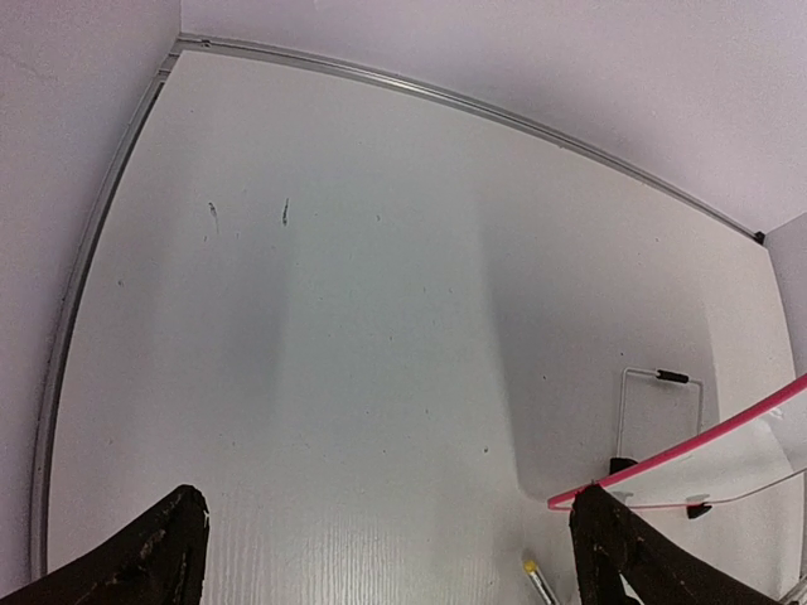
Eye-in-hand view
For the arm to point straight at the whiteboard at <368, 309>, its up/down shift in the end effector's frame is 75 mm down.
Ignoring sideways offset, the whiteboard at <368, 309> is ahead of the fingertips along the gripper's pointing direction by 251 mm.
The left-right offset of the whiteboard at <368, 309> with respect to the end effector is 21 mm left.
